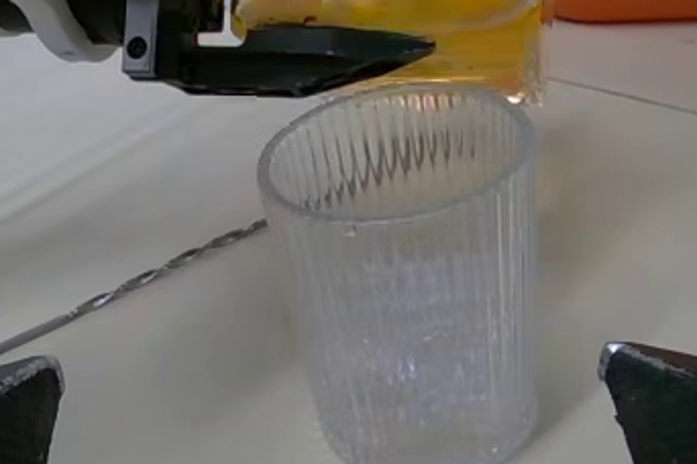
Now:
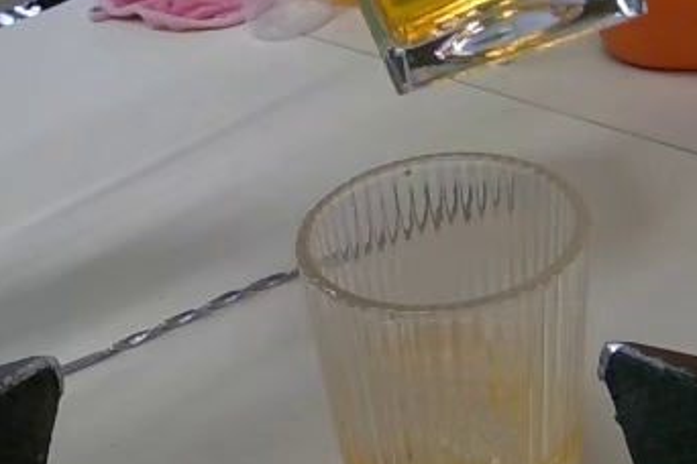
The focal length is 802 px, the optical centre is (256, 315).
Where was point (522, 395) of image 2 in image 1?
[481, 305]
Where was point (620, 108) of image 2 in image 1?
[557, 60]
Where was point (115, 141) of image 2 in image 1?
[64, 116]
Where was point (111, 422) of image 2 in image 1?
[80, 379]
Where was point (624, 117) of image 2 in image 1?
[561, 67]
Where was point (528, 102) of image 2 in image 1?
hidden
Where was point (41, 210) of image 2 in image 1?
out of view
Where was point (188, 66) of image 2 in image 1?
hidden
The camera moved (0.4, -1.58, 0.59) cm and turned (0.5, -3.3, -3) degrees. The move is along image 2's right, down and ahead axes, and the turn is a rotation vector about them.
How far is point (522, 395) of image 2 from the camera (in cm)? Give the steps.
Match in image 1: (481, 305)
Lens distortion: small
With the camera's turn undone = (481, 305) rotated by (-0.5, 3.3, 3) degrees = (532, 325)
Disparity in y = 325 - 395 = -70 px
Pixels from centre = 325 - 315 = 10 px
Depth = (focal length × move down - pixels from centre × move ahead) / disparity = (802 × (-1.58) - 10 × 0.59) / (-70) = (-1267.16 - 5.9) / (-70) = -1273.06 / (-70) = 18.2 cm
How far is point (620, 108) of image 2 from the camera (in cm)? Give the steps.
Match in image 1: (557, 60)
Lens distortion: small
With the camera's turn undone = (557, 60) rotated by (-0.5, 3.3, 3) degrees = (623, 79)
Disparity in y = 79 - 108 = -29 px
Pixels from centre = 79 - 315 = -236 px
Depth = (focal length × move down - pixels from centre × move ahead) / disparity = (802 × (-1.58) - (-236) × 0.59) / (-29) = (-1267.16 - (-139.24)) / (-29) = -1127.92 / (-29) = 38.9 cm
